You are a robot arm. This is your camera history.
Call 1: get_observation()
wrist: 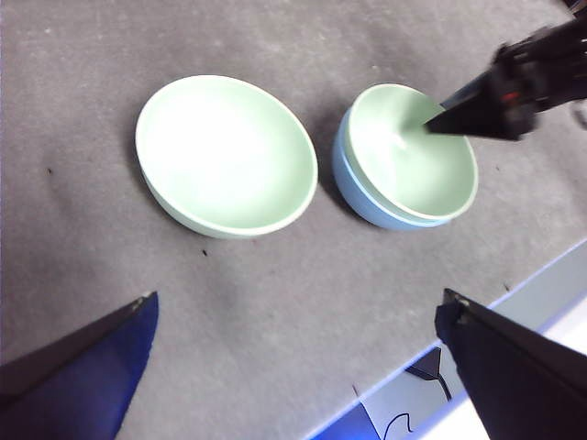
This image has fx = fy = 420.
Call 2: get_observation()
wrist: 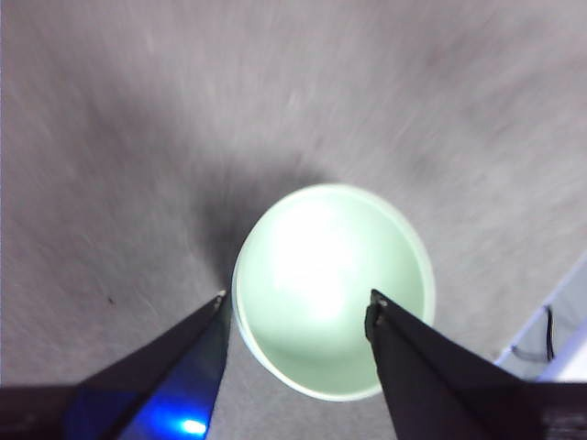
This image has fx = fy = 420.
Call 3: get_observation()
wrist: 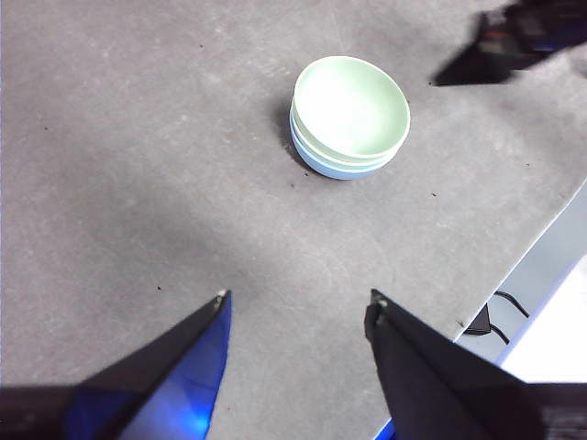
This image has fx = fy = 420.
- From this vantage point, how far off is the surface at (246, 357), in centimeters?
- roughly 41.9 cm
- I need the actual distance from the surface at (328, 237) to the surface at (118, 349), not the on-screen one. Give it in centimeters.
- roughly 24.8 cm
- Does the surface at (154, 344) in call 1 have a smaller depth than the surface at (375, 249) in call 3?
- yes
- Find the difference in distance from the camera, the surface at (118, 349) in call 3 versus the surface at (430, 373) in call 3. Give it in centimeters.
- roughly 32.0 cm
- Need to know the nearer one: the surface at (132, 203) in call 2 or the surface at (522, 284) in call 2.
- the surface at (132, 203) in call 2
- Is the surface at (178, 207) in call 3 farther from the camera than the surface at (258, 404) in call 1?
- yes
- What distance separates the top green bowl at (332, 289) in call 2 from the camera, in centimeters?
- roughly 34.8 cm
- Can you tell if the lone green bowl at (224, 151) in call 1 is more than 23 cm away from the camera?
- yes
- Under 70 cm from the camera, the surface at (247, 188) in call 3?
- yes
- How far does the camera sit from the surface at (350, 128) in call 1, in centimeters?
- roughly 35.7 cm
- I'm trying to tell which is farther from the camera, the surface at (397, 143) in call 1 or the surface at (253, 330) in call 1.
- the surface at (397, 143) in call 1
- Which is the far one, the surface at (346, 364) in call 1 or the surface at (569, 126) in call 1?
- the surface at (569, 126) in call 1
